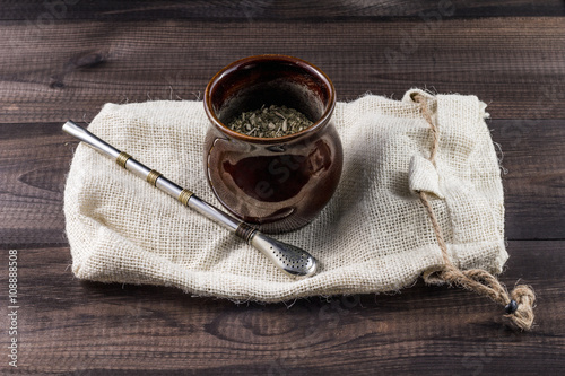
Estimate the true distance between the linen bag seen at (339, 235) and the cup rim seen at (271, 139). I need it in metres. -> around 0.094 metres
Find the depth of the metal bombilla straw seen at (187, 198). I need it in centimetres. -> around 59.1 centimetres
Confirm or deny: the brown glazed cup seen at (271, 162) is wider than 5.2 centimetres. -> yes
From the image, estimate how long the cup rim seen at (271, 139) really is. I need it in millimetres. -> around 75 millimetres
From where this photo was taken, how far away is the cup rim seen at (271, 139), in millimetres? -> around 524 millimetres
